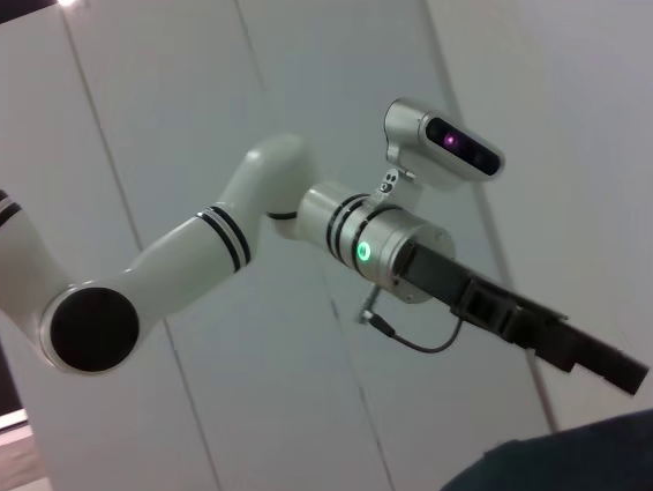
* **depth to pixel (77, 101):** 159.5 centimetres
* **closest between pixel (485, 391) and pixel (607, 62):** Pixel (607, 62)
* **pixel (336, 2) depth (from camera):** 152.1 centimetres
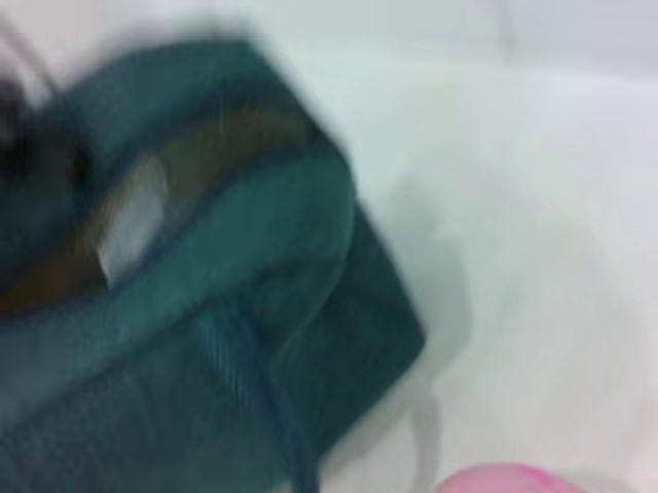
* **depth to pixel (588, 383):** 30.2 centimetres
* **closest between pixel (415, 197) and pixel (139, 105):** Pixel (139, 105)
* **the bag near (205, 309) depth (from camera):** 23.1 centimetres
